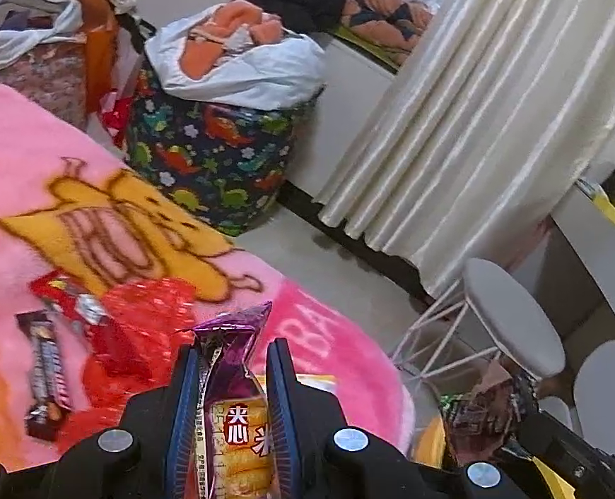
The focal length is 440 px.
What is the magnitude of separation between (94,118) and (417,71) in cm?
113.8

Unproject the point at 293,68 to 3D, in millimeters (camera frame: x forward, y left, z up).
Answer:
(1062, 23, 469)

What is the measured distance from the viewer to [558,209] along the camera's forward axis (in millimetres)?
1317

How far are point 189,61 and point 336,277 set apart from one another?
83.2cm

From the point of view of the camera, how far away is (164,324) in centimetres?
25.5

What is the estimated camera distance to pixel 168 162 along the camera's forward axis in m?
1.171

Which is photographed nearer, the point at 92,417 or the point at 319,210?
the point at 92,417

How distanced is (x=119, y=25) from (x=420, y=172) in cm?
124.4

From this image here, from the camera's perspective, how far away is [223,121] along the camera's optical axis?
106.9 centimetres

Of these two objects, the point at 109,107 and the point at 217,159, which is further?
the point at 109,107

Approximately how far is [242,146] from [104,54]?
718 millimetres

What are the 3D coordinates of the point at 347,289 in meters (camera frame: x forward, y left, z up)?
(1.462, -0.136, -0.134)

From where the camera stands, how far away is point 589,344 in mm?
1334

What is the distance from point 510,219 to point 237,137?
2.936ft

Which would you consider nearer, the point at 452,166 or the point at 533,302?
the point at 533,302

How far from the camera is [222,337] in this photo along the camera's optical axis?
118mm

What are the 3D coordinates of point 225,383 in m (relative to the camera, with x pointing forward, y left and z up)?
(0.113, 0.021, -0.037)

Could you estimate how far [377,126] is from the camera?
1.297m

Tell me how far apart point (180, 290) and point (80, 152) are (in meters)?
0.214

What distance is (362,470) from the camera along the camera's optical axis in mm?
72

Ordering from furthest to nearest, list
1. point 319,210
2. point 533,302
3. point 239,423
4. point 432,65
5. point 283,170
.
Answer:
point 319,210 → point 283,170 → point 432,65 → point 533,302 → point 239,423

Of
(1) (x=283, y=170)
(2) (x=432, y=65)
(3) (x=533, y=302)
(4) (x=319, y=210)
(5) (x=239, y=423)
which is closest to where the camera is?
(5) (x=239, y=423)

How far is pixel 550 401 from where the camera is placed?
0.857m
